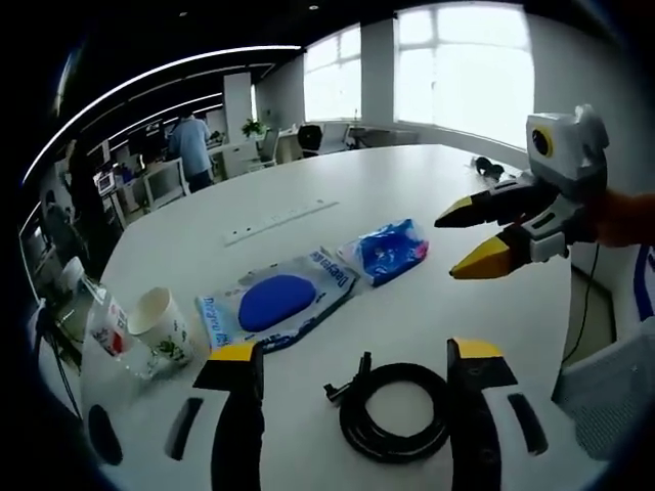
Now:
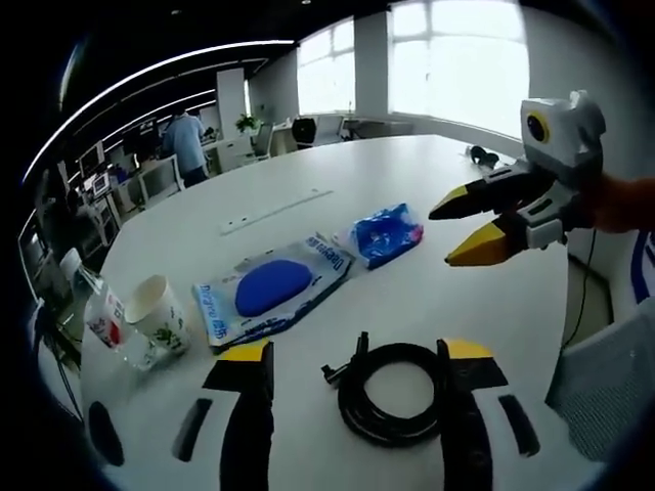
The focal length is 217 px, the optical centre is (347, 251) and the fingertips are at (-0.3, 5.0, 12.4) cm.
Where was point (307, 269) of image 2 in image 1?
[311, 285]
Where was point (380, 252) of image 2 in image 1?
[384, 269]
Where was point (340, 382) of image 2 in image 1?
[342, 400]
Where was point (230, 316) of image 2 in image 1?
[234, 330]
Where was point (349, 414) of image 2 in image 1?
[351, 433]
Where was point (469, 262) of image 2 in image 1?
[473, 275]
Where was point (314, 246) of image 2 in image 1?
[319, 261]
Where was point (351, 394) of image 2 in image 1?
[353, 412]
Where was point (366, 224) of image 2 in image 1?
[372, 240]
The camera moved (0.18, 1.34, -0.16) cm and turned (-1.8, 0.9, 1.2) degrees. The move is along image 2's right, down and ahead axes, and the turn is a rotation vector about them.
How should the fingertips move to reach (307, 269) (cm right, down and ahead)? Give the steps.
In image 1: (311, 285)
Lens distortion: small
Corrected for the turn = (311, 285) rotated by (1.8, -0.9, -1.2) degrees = (308, 279)
Disparity in y = 279 − 269 = 10 px
Pixels from centre = 279 − 251 = 28 px
Depth = (focal length × move down − pixels from centre × move ahead) ÷ disparity = (217 × 1.34 − 28 × (-0.16)) ÷ 10 = (290.78 − (-4.48)) ÷ 10 = 295.26 ÷ 10 = 29.5 cm
Right of the camera = (x − centre x) × depth ÷ focal length = (307 − 347) × 29.5 ÷ 217 = -5.4 cm
Down from the camera = (y − centre y) × depth ÷ focal length = (269 − 251) × 29.5 ÷ 217 = 2.4 cm
Offset = (right, down, depth) − fingertips = (-5.4, 2.4, 29.5) − (-0.3, 5.0, 12.4) = (-5.1, -2.6, 17.1) cm
Between the fingers? no
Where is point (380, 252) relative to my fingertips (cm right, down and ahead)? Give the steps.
In image 1: (384, 269)
Lens distortion: small
Corrected for the turn = (384, 269) rotated by (1.8, -0.9, -1.2) degrees = (381, 261)
Disparity in y = 261 − 252 = 9 px, too small to triangulate
Depth by eye ≈ 31.7 cm
Right of the camera = (x − centre x) × depth ÷ focal length = (380 − 347) × 31.7 ÷ 217 = 4.8 cm
Down from the camera = (y − centre y) × depth ÷ focal length = (252 − 251) × 31.7 ÷ 217 = 0.1 cm
Offset = (right, down, depth) − fingertips = (4.8, 0.1, 31.7) − (-0.3, 5.0, 12.4) = (5.1, -4.9, 19.3) cm
Between the fingers? no
